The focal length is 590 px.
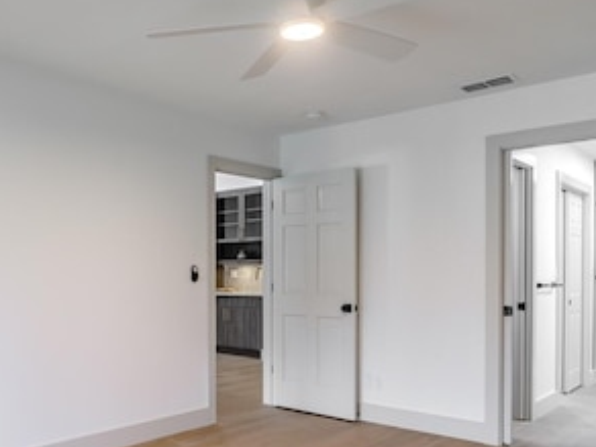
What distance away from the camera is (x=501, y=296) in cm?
462

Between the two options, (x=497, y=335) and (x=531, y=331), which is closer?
(x=497, y=335)

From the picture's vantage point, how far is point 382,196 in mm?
5176

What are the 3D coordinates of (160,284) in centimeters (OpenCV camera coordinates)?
(-107, 47, 444)

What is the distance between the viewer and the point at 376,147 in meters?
5.24

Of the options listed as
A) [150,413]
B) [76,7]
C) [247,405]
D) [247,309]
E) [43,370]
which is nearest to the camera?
[76,7]

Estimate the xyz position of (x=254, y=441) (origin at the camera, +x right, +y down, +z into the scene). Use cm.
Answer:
(-34, 165, 433)

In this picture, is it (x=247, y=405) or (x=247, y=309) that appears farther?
(x=247, y=309)

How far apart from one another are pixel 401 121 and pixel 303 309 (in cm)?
176

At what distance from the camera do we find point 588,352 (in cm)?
734

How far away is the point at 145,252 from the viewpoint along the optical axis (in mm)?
4352

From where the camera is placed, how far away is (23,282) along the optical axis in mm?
3451

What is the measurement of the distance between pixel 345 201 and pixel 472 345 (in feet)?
5.01

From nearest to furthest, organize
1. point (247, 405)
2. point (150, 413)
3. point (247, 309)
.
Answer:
point (150, 413), point (247, 405), point (247, 309)

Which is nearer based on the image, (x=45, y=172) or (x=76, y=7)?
(x=76, y=7)

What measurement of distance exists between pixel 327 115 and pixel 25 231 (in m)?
2.63

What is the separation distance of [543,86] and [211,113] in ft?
7.72

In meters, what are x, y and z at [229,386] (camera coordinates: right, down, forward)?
(-0.78, 1.83, 6.46)

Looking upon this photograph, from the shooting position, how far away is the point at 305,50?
11.7 feet

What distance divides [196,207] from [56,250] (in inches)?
55.1

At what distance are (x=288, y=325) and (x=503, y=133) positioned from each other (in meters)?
2.32

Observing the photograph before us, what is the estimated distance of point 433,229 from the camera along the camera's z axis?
16.2 feet

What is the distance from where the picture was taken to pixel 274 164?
18.9 ft
